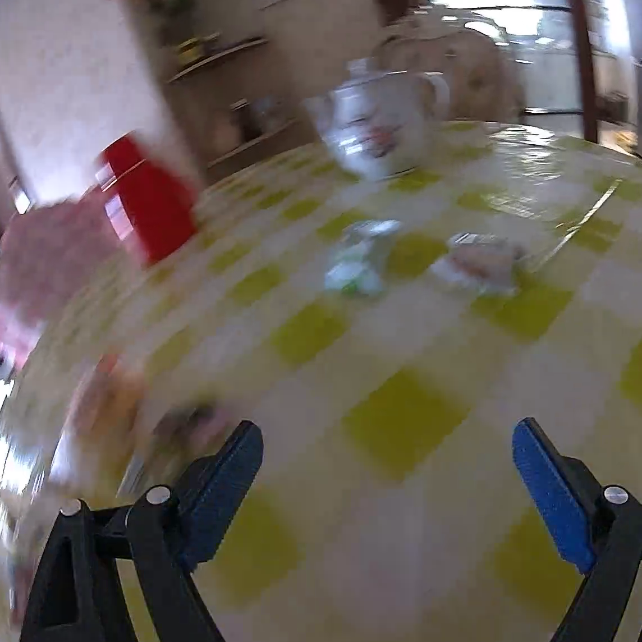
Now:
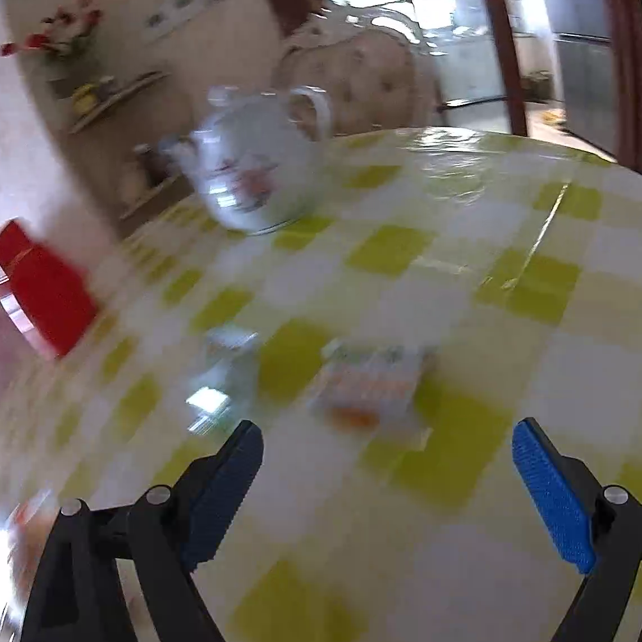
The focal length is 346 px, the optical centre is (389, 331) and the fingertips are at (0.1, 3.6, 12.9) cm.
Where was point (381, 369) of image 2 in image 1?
[491, 249]
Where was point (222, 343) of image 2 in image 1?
[362, 231]
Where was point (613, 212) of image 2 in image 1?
out of view
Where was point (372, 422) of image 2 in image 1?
[487, 275]
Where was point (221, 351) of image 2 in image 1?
[364, 234]
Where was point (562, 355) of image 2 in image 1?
[606, 269]
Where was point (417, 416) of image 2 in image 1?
[513, 279]
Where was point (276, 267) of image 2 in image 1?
[394, 201]
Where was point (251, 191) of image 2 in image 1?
[380, 142]
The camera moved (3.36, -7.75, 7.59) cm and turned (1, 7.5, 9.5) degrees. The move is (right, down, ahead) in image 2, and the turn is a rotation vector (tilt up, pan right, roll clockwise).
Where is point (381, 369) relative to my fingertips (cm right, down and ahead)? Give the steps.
Match in image 1: (491, 249)
Lens distortion: small
Corrected for the turn = (491, 249) rotated by (-1, -7.5, -9.5) degrees = (429, 246)
Disparity in y = 246 - 369 = -123 px
Pixels from centre = 246 - 331 = -85 px
Depth = (focal length * move down - pixels from centre * move ahead) / disparity = (346 * (-7.75) - (-85) * 7.59) / (-123) = (-2681.5 - (-645.15)) / (-123) = -2036.35 / (-123) = 16.6 cm
Right of the camera = (x - centre x) * depth / focal length = (381 - 389) * 16.6 / 346 = -0.4 cm
Down from the camera = (y - centre y) * depth / focal length = (369 - 331) * 16.6 / 346 = 1.8 cm
From the fingertips = (right, down, depth) - fingertips = (-0.4, 1.8, 16.6) - (0.1, 3.6, 12.9) = (-0.5, -1.8, 3.7) cm
Would closing now pinch that exact spot? no
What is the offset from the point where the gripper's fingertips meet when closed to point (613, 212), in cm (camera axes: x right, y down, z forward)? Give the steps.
Match in image 1: out of view, so can't triangulate
Depth ≈ 22.1 cm
Right of the camera ≈ 17.9 cm
Down from the camera ≈ -9.5 cm
From the fingertips = (right, down, depth) - fingertips = (17.9, -9.5, 22.1) - (0.1, 3.6, 12.9) = (17.8, -13.1, 9.2) cm
Would closing now pinch that exact spot? no
